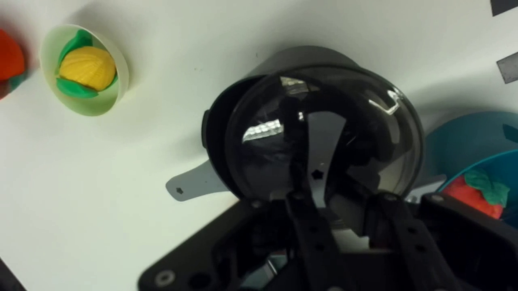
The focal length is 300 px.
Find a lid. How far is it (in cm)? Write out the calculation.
Position in the image: (319, 142)
Edge pixels: (226, 136), (422, 136)
Span in the image = 422 - 226 = 196 px
True span: about 11.1 cm
Distance from the camera = focal length * true span / span in the image = 300 * 11.1 / 196 = 17.0 cm
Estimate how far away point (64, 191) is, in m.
0.386
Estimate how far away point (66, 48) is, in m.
0.247
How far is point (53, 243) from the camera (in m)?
0.438
